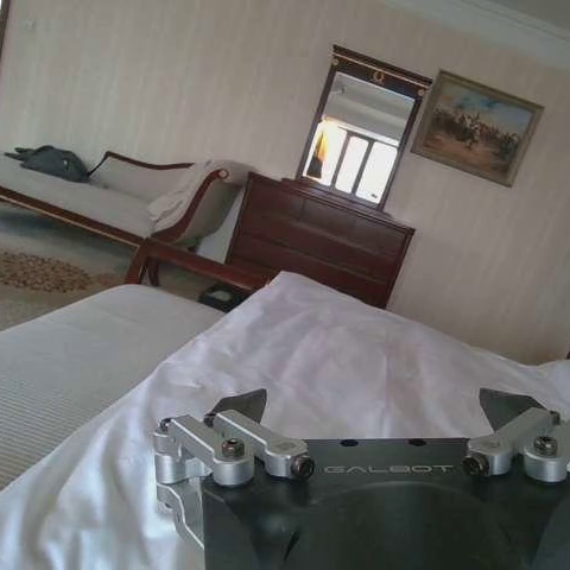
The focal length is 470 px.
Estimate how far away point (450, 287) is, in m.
3.702
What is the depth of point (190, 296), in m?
2.943
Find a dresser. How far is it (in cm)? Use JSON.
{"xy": [317, 239], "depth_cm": 319.5}
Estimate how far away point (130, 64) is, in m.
3.440
